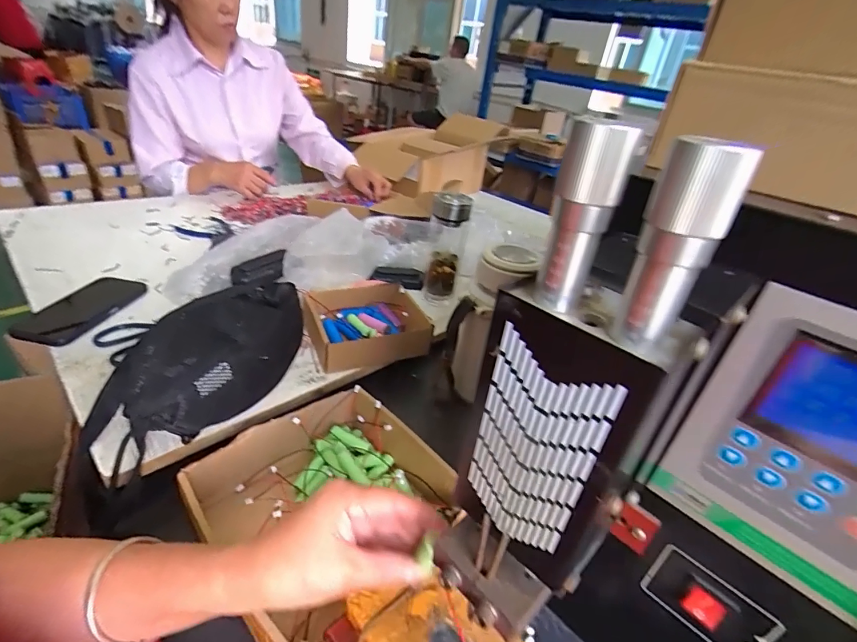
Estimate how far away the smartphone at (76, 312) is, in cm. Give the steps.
Opposite edges: (26, 341), (139, 282)
Real size across the view ≈ 18.1 cm
Apparent size = √((139 - 26)² + (341 - 282)²) = 127 px
Focal length ≈ 430 px
Distance = focal length · real size / apparent size = 430 · 18.1 / 127 = 61.3 cm
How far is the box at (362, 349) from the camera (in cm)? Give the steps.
Opposite edges: (308, 334), (427, 316)
Real size across the view ≈ 18.0 cm
Apparent size = √((427 - 308)² + (334 - 316)²) = 120 px
Distance = focal length · real size / apparent size = 430 · 18.0 / 120 = 64.5 cm
